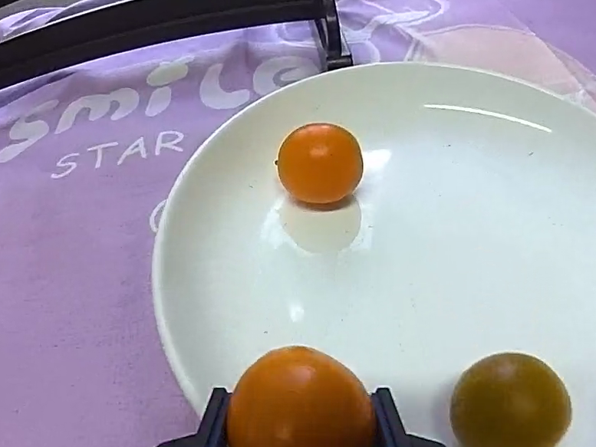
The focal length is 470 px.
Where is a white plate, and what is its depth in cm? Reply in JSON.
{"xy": [459, 142], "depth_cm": 23.8}
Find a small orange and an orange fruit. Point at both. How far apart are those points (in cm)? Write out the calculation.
Small orange: at (320, 162), depth ≈ 20.2 cm
Orange fruit: at (299, 422), depth ≈ 9.5 cm
Difference across the image ≈ 8.3 cm
Depth difference = 20.2 - 9.5 = 10.7 cm
Straight-line distance = sqrt(difference across the image^2 + depth difference^2) = sqrt(8.3^2 + 10.7^2) = 13.5 cm
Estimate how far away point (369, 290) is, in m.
0.20
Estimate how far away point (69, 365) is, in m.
0.19
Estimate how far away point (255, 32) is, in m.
0.33
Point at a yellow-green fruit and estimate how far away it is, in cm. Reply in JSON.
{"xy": [509, 408], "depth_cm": 12.8}
